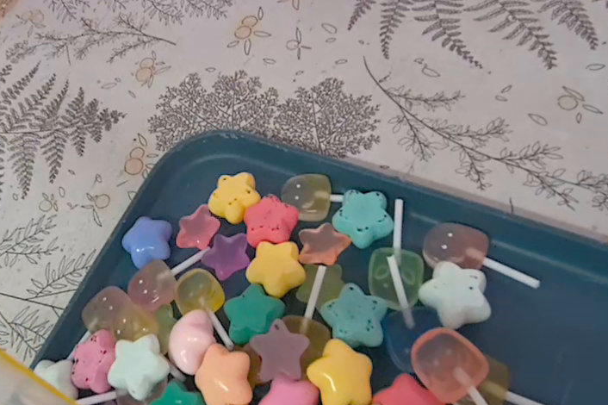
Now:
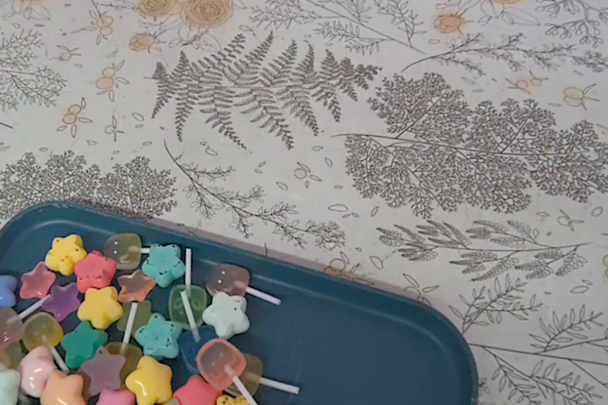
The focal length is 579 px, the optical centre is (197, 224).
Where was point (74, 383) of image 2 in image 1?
[239, 362]
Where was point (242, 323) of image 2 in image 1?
[480, 309]
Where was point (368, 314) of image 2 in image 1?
out of view
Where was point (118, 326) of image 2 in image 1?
[299, 294]
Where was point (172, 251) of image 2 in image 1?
[375, 200]
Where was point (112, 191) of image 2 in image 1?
[293, 121]
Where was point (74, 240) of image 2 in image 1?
[245, 180]
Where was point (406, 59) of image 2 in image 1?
out of view
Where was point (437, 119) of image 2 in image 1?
out of view
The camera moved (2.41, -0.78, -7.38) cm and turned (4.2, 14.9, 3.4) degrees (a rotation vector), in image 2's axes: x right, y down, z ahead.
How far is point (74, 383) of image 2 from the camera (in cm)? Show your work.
In image 1: (239, 362)
Lens distortion: small, but non-square pixels can throw off triangulation
Estimated depth ≈ 28.8 cm
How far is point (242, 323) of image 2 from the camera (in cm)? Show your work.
In image 1: (480, 309)
Lens distortion: small, but non-square pixels can throw off triangulation
Estimated depth ≈ 30.0 cm
